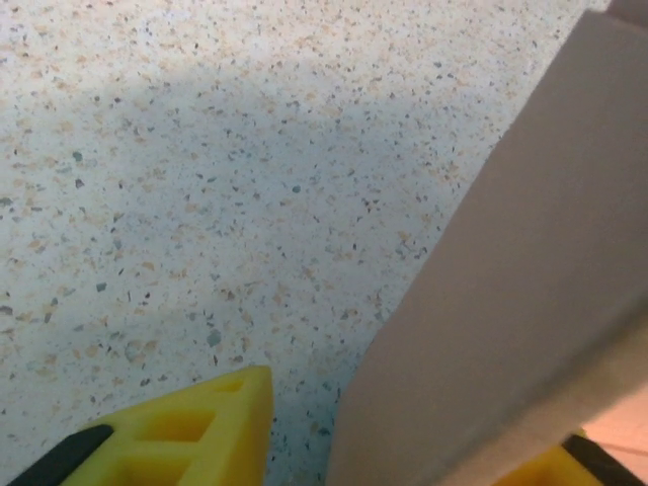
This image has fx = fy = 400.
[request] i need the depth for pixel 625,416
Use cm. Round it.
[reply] 11 cm
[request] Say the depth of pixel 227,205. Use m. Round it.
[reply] 0.14 m
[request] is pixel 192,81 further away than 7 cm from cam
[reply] yes
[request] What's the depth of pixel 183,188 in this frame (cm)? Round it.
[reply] 14 cm
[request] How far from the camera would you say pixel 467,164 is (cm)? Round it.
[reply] 17 cm
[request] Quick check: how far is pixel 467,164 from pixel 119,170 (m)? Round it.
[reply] 0.14 m
